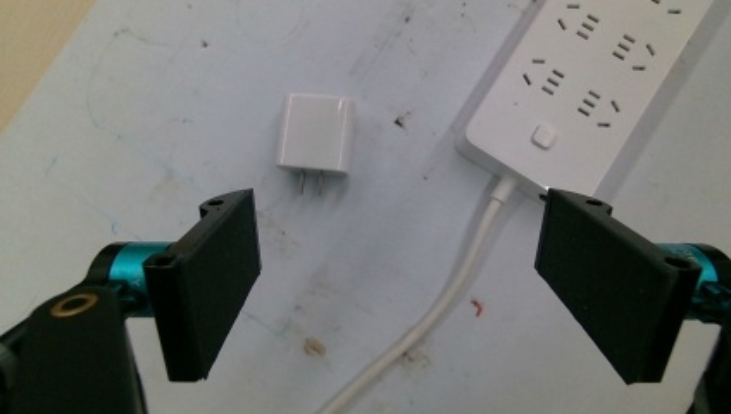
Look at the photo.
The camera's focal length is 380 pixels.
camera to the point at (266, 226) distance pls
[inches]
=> approximately 10.1 in
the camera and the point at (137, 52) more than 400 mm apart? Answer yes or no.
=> no
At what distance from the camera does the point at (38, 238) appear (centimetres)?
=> approximately 26.3 cm
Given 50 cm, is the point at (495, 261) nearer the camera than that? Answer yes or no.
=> yes
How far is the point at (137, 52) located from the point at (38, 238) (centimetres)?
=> approximately 15.1 cm
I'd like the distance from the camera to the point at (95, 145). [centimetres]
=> approximately 26.8 cm
